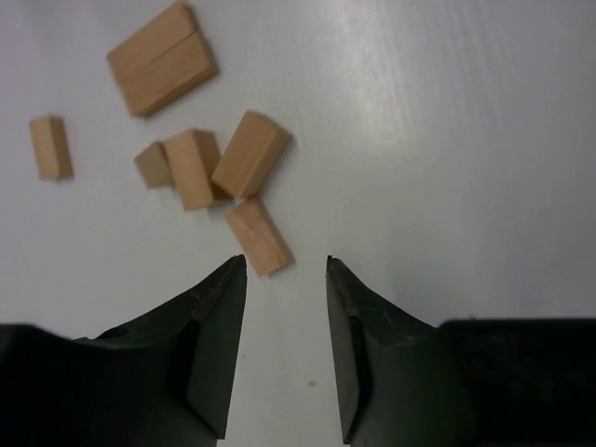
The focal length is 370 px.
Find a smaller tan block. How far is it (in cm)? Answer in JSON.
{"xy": [48, 134], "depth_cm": 29.9}
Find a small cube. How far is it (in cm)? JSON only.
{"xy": [191, 151], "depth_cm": 23.7}
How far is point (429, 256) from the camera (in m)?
0.22
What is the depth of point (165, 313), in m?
0.09
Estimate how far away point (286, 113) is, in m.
0.23
